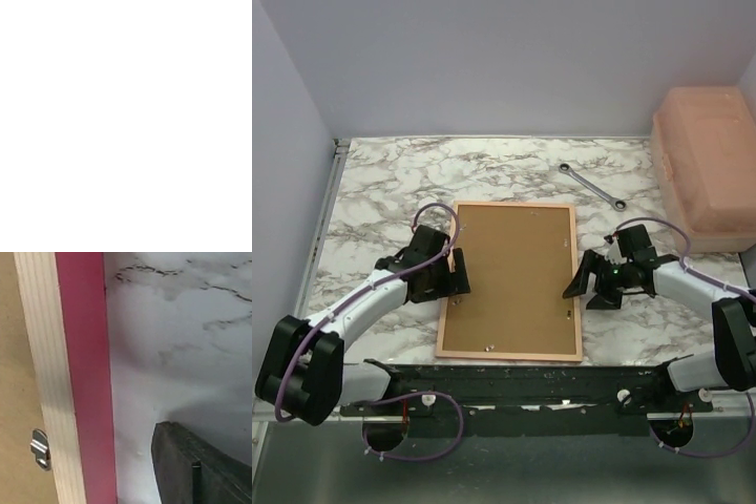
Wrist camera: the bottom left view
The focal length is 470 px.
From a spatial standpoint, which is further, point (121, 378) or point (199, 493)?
point (121, 378)

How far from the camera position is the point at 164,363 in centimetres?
13.9

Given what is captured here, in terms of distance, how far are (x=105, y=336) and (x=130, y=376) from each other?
0.016m

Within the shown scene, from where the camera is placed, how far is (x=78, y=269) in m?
0.121

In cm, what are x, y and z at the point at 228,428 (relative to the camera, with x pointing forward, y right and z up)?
(14.0, 2.9, -1.5)

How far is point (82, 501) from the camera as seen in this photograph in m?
0.170

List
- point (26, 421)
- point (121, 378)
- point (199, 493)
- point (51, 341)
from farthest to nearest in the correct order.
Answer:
point (26, 421)
point (121, 378)
point (51, 341)
point (199, 493)

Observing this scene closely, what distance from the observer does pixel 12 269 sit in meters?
0.135

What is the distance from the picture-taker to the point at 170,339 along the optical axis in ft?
0.435

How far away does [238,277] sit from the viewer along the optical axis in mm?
111

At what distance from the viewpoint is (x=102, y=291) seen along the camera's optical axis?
13.3 centimetres

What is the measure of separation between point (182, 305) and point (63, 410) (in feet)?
0.163

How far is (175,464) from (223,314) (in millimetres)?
42

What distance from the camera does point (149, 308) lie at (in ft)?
0.426

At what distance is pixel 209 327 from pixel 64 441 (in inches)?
2.45

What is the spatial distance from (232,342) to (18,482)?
0.131 m

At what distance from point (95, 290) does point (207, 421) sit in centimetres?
5.1

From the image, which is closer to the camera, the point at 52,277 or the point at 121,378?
the point at 52,277

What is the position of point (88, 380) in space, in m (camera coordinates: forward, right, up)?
(0.144, -0.012, -0.001)

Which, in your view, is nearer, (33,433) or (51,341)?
(51,341)

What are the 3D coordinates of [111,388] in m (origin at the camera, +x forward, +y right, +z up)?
(0.157, -0.005, -0.003)

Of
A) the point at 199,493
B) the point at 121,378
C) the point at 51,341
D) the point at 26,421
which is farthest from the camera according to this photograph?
the point at 26,421

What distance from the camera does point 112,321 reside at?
14.0 centimetres
